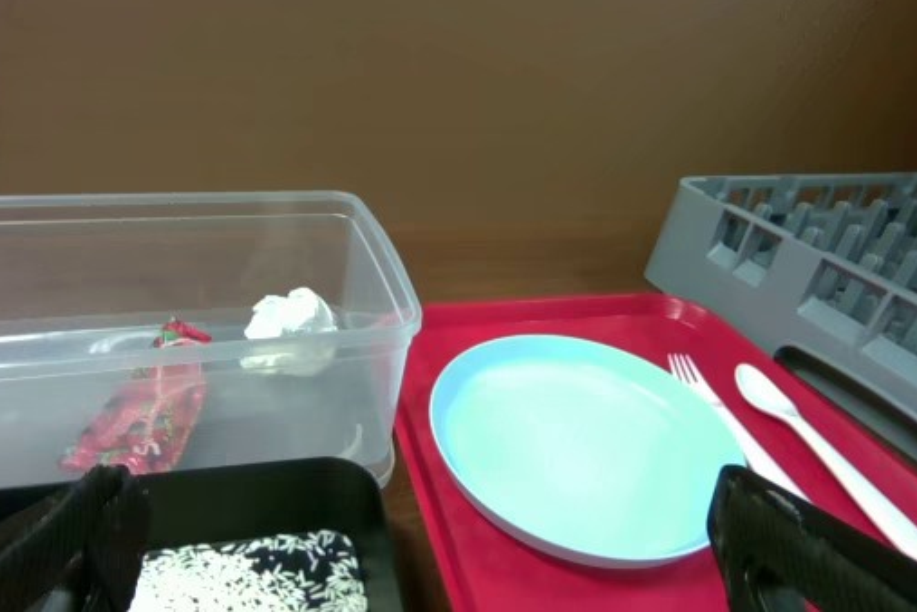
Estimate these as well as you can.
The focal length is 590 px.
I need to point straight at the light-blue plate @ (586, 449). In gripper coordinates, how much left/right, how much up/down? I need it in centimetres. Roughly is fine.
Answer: 10 centimetres right, 17 centimetres down
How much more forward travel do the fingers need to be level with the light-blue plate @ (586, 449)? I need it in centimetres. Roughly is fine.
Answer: 20 centimetres
